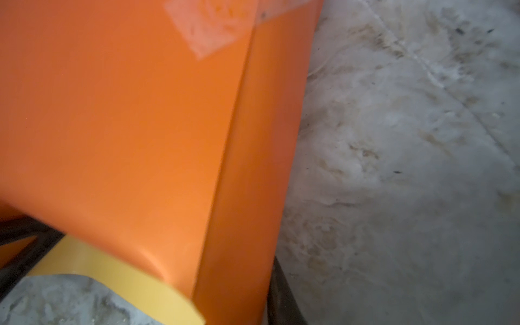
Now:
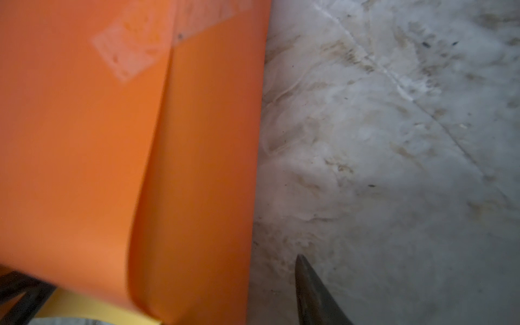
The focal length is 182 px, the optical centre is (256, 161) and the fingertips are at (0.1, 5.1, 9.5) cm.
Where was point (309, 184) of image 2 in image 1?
[332, 169]
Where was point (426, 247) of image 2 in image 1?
[453, 236]
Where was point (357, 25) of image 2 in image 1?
[388, 9]
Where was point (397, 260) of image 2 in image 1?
[422, 247]
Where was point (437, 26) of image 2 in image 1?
[472, 13]
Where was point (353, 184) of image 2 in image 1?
[377, 169]
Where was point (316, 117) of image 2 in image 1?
[341, 101]
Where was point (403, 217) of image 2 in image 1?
[429, 204]
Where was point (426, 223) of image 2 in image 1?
[453, 211]
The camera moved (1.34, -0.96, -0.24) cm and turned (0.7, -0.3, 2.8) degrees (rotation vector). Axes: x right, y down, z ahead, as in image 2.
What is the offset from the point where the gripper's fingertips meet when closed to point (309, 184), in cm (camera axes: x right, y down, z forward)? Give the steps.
Same point in image 1: (332, 169)
Lens distortion: small
With the camera's turn undone = (332, 169) rotated by (-0.7, 0.3, -2.8) degrees = (334, 167)
Disparity in x = 334 - 309 = 25 px
Pixels from centre = 334 - 256 = 78 px
Depth = (focal length * move right - pixels from centre * move ahead) / disparity = (182 * 1.34 - 78 * (-0.24)) / 25 = (243.88 - (-18.72)) / 25 = 262.6 / 25 = 10.5 cm
Right of the camera = (x - centre x) * depth / focal length = (309 - 256) * 10.5 / 182 = 3.1 cm
Down from the camera = (y - centre y) * depth / focal length = (184 - 161) * 10.5 / 182 = 1.3 cm
Offset = (right, down, depth) - fingertips = (3.1, 1.3, 10.5) - (0.1, 5.1, 9.5) = (3.0, -3.8, 1.0) cm
Would the fingertips close on that exact spot? no
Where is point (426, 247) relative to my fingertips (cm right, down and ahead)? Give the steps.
Same point in image 1: (453, 236)
Lens distortion: small
With the camera's turn undone = (453, 236) rotated by (-0.7, 0.3, -2.8) degrees = (460, 229)
Disparity in x = 460 - 426 = 34 px
Pixels from centre = 460 - 256 = 204 px
Depth = (focal length * move right - pixels from centre * move ahead) / disparity = (182 * 1.34 - 204 * (-0.24)) / 34 = (243.88 - (-48.96)) / 34 = 292.84 / 34 = 8.6 cm
Right of the camera ≈ 8.1 cm
Down from the camera ≈ 3.8 cm
Offset = (right, down, depth) - fingertips = (8.1, 3.8, 8.6) - (0.1, 5.1, 9.5) = (8.0, -1.3, -0.9) cm
Would the fingertips close on that exact spot? no
